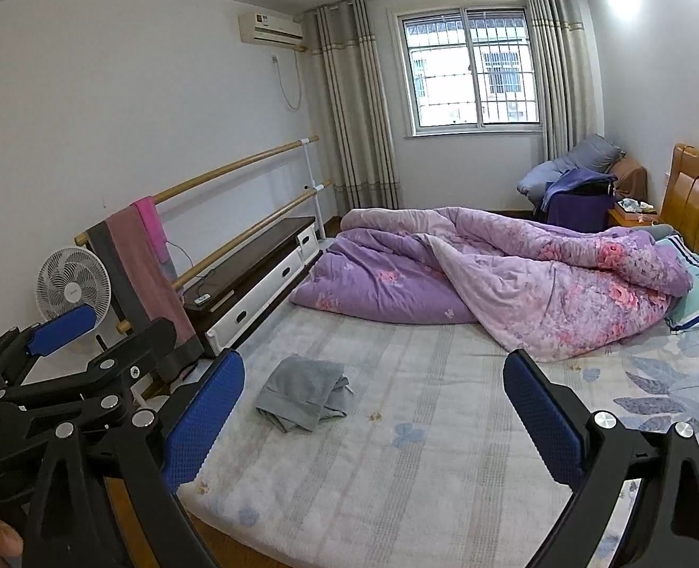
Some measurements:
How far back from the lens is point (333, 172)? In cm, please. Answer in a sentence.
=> Along the camera's viewing axis, point (333, 172) is 366.8 centimetres out.
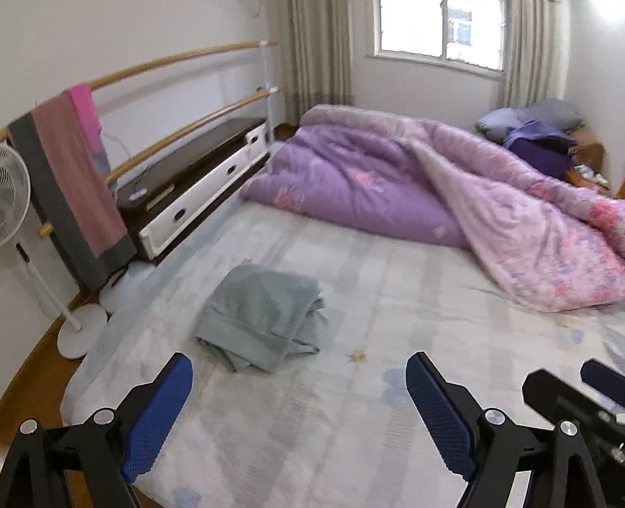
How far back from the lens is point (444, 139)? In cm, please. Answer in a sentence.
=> Along the camera's viewing axis, point (444, 139) is 126.3 centimetres out.
